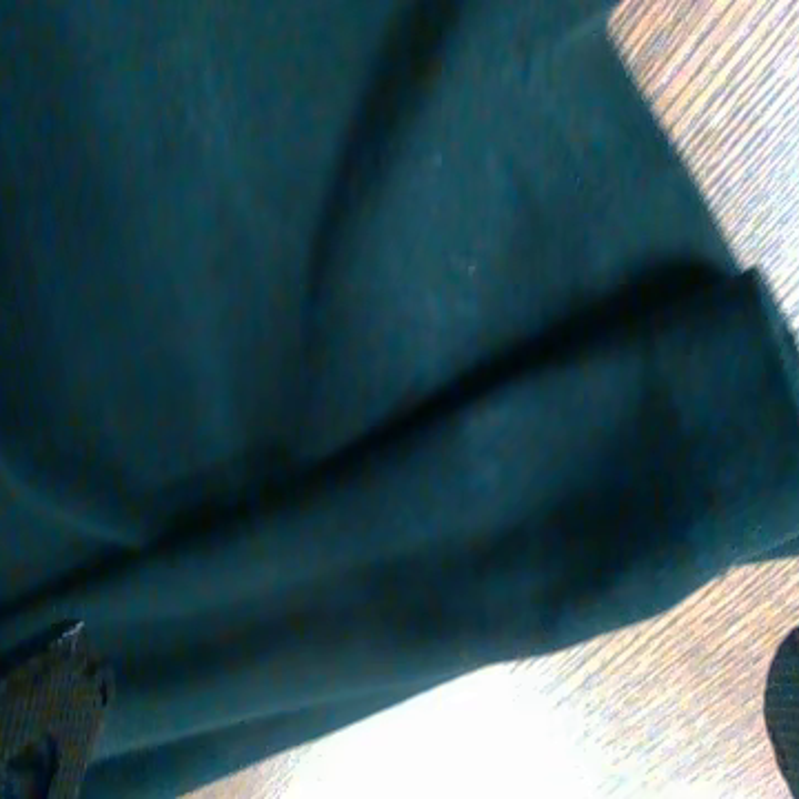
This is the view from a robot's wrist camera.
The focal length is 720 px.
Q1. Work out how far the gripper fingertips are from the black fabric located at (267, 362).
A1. about 107 mm

